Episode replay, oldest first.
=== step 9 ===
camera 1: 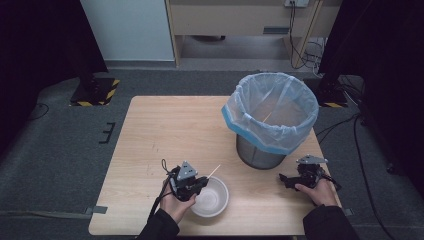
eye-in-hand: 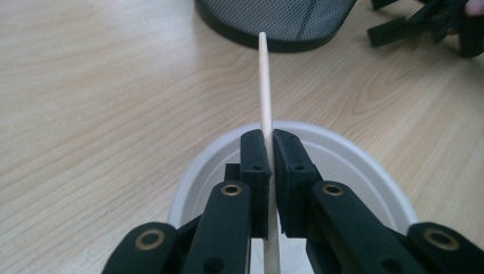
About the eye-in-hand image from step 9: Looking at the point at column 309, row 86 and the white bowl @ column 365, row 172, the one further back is the point at column 309, row 86.
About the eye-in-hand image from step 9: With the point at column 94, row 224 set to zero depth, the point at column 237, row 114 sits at 6.3 cm.
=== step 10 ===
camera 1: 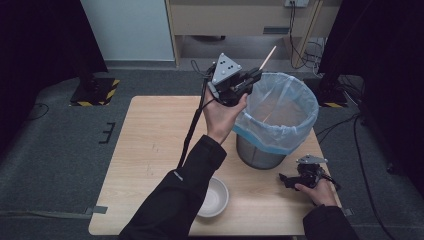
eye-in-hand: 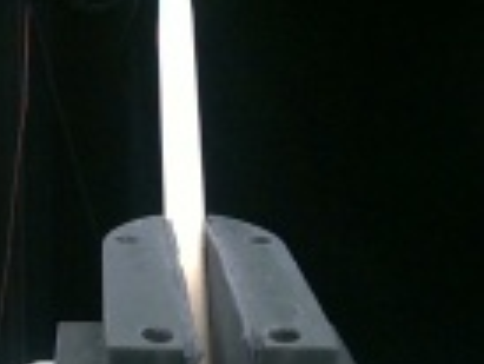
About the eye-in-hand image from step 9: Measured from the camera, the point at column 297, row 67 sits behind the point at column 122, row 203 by 10.0 cm.
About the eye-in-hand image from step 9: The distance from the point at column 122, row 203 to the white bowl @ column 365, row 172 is 15.8 cm.
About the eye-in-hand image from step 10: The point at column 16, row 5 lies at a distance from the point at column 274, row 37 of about 44.7 cm.
